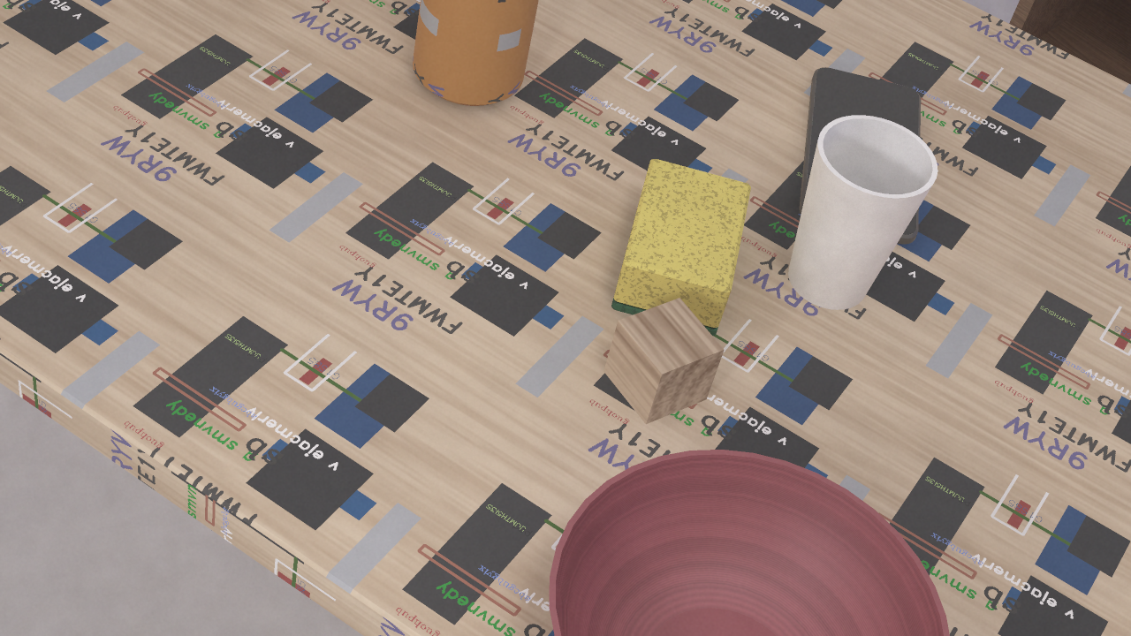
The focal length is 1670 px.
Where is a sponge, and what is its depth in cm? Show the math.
Position in the image: (683, 242)
Opposite edges: (631, 233), (736, 261)
Span in the image = sqrt((736 - 631)**2 + (261 - 233)**2) = 109 px
Physical span ~ 6.1 cm
Distance = focal length * physical span / span in the image = 1670 * 6.1 / 109 = 93.5 cm
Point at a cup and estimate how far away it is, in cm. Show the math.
Position in the image: (853, 215)
Opposite edges: (796, 290), (897, 124)
Span in the image = sqrt((897 - 796)**2 + (290 - 124)**2) = 194 px
Physical span ~ 11.3 cm
Distance = focal length * physical span / span in the image = 1670 * 11.3 / 194 = 97.3 cm
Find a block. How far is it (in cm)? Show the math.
Position in the image: (663, 359)
Opposite edges: (629, 316), (697, 403)
Span in the image = sqrt((697 - 629)**2 + (403 - 316)**2) = 110 px
Physical span ~ 6.3 cm
Distance = focal length * physical span / span in the image = 1670 * 6.3 / 110 = 95.6 cm
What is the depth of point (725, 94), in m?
1.110
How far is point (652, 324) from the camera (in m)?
0.895
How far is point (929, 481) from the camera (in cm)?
90.7
